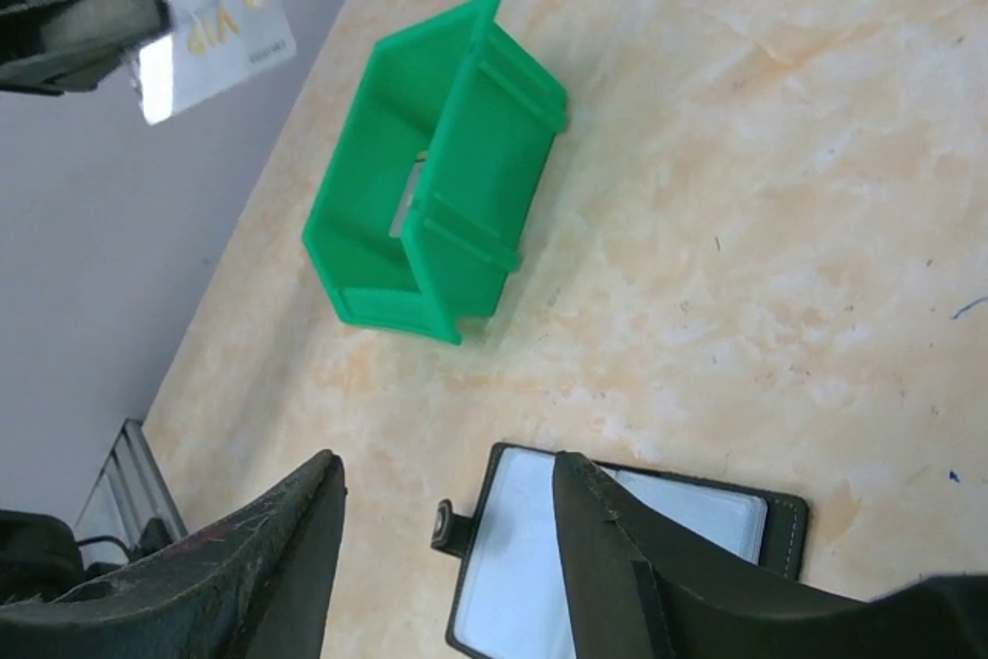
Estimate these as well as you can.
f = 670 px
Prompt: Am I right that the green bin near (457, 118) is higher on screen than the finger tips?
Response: yes

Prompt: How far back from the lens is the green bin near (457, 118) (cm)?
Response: 33.6

